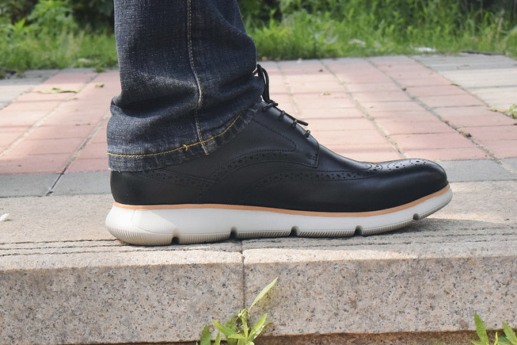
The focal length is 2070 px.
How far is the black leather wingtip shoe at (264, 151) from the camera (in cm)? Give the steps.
Edge pixels: (109, 188), (445, 171)
Actual size parallel to the image plane ≈ 29.3 cm
Size in pixels = √((445 − 109)² + (188 − 171)²) = 336 px
Depth = focal length × actual size ÷ size in pixels = 2070 × 29.3 ÷ 336 = 180.5 cm
